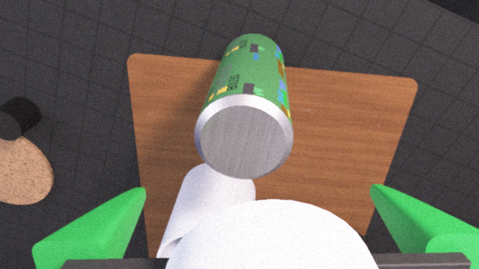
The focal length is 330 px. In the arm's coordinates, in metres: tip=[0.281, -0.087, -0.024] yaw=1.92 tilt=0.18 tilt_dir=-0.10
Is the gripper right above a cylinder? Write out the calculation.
Cylinder: pixel (14, 118)
Where the gripper would land: (259, 165)
Offset right in the picture ~ -0.222 m
Offset up in the picture ~ -0.033 m (as if seen from straight overhead; perspective puts the point's pixel above the landing spot)
Picture right, in the arm's axes = (cos(yaw), sin(yaw)) = (cos(1.92), sin(1.92)) = (-0.342, 0.940)
Picture up, in the arm's axes = (-sin(yaw), cos(yaw)) = (-0.940, -0.342)
Move = offset right * picture right + offset up * picture up = -0.222 * (-0.342, 0.940) + (-0.033) * (-0.940, -0.342) = (0.107, -0.197) m
New position = tip + move = (0.281, -0.087) + (0.107, -0.197) = (0.388, -0.284) m
Length of the move = sqrt(0.107**2 + (-0.197)**2) = 0.224 m
Lined up (within 0.02 m)? 0.224 >= 0.02, so no
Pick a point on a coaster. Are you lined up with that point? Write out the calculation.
Coaster: pixel (19, 171)
Where the gripper would land: (259, 165)
Offset right in the picture ~ -0.264 m
Offset up in the picture ~ -0.115 m
Picture right, in the arm's axes = (cos(yaw), sin(yaw)) = (cos(1.92), sin(1.92)) = (-0.342, 0.940)
Picture up, in the arm's axes = (-sin(yaw), cos(yaw)) = (-0.940, -0.342)
Move = offset right * picture right + offset up * picture up = -0.264 * (-0.342, 0.940) + (-0.115) * (-0.940, -0.342) = (0.198, -0.209) m
New position = tip + move = (0.281, -0.087) + (0.198, -0.209) = (0.479, -0.296) m
Length of the move = sqrt(0.198**2 + (-0.209)**2) = 0.288 m
Lined up (within 0.02 m)? 0.288 >= 0.02, so no
